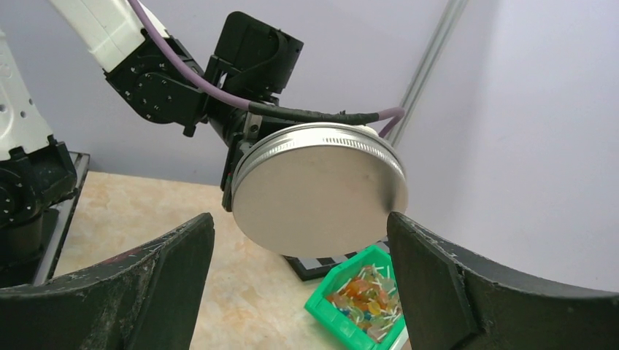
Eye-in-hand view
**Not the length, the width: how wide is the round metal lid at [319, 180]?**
79mm

